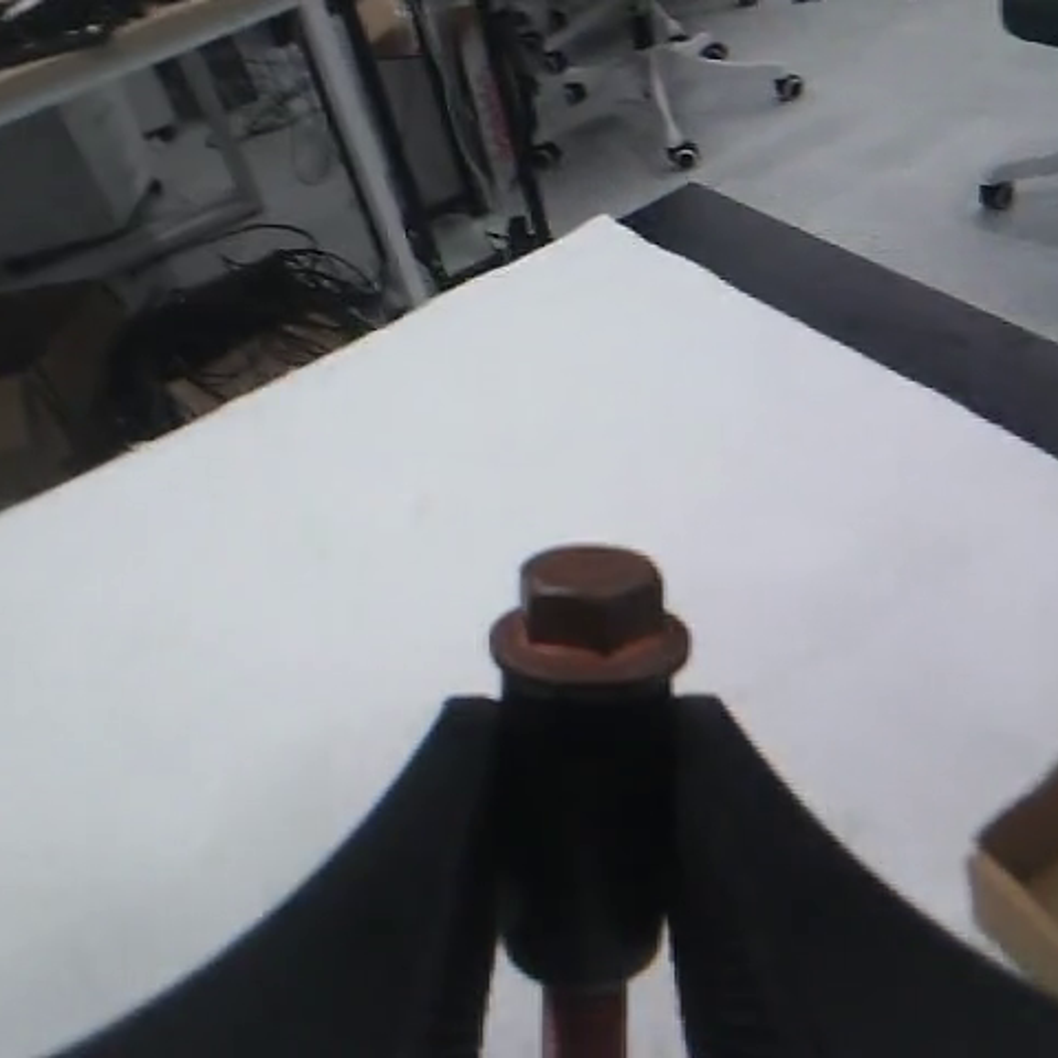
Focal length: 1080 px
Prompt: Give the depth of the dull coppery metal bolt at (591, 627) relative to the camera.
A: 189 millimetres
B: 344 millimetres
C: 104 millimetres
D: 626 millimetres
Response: C

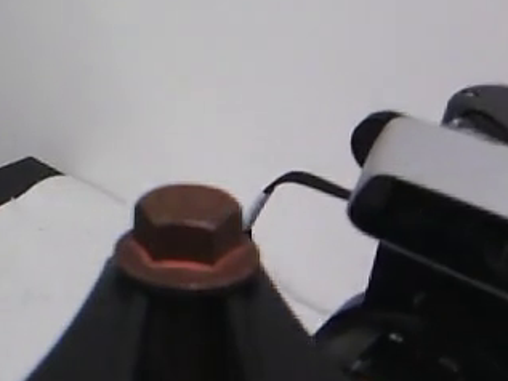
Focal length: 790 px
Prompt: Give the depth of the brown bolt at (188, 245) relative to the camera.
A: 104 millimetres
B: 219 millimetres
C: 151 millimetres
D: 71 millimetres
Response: A

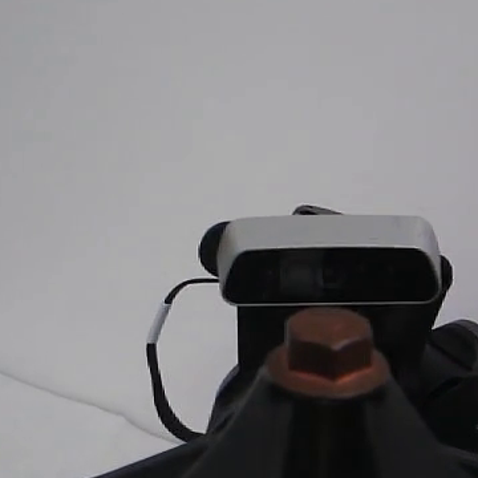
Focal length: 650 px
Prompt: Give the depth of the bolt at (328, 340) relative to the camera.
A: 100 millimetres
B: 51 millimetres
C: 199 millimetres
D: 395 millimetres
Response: A

